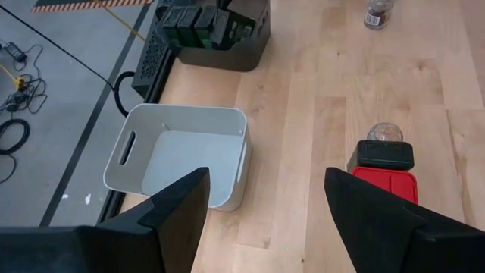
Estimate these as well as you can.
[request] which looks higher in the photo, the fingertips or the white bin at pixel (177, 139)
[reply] The white bin at pixel (177, 139) is higher in the photo.
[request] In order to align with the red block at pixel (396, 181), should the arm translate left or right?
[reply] I'd say right.
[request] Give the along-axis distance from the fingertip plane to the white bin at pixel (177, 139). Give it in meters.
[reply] Around 0.312 m forward.
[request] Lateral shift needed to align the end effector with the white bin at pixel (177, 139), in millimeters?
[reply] Estimate: 130 mm left.
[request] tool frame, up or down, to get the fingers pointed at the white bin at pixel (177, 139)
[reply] You'd move down.
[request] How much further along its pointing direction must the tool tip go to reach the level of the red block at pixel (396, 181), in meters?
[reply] About 0.131 m.
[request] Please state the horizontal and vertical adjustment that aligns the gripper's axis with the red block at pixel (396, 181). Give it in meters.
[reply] Move 0.151 m right and 0.075 m down.
